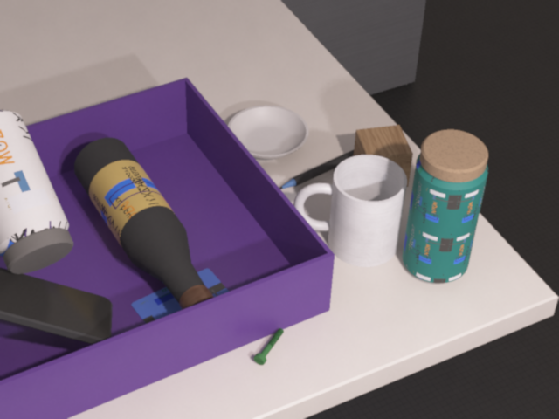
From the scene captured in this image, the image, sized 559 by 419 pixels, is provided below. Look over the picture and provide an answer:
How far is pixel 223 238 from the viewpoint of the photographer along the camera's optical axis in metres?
1.114

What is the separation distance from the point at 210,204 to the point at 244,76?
0.229 meters

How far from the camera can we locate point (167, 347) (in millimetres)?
962

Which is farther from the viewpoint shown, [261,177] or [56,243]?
[261,177]

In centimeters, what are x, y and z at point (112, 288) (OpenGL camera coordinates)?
(-15.9, -7.5, -106.1)

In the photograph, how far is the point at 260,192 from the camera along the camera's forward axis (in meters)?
1.098

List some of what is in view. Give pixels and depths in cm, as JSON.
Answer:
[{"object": "bolt", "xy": [265, 351], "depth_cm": 100.3}]

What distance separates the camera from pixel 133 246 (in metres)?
1.043

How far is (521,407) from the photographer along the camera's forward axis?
196.5cm

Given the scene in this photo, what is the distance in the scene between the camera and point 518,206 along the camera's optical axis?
2.347m

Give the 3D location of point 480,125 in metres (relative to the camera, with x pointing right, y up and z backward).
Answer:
(0.459, 0.192, -2.544)

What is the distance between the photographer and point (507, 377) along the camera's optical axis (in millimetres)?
2012

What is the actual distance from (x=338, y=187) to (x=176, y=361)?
0.224 meters

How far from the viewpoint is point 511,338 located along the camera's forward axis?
2.081 metres

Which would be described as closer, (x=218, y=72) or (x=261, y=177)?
(x=261, y=177)

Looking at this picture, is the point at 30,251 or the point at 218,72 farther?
the point at 218,72

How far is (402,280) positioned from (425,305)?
3.8cm

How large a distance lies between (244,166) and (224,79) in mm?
230
